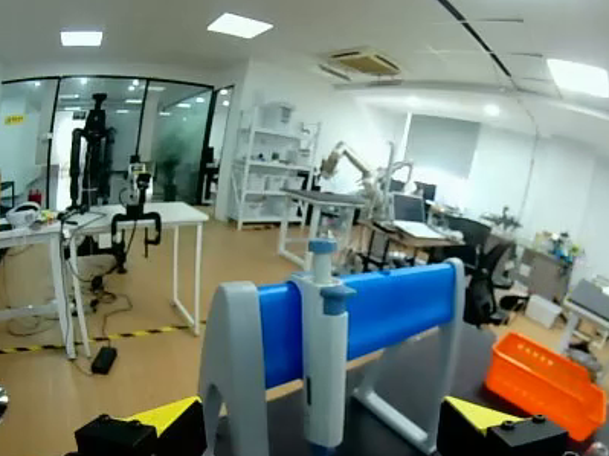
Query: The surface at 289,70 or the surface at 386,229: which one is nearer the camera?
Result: That would be the surface at 386,229.
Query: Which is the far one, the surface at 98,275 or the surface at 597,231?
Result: Farther: the surface at 597,231
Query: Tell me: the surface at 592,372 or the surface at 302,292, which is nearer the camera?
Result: The surface at 302,292 is nearer the lens.
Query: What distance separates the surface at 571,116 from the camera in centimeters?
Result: It's roughly 278cm from the lens.
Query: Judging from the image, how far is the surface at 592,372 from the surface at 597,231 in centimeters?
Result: Roughly 311cm.
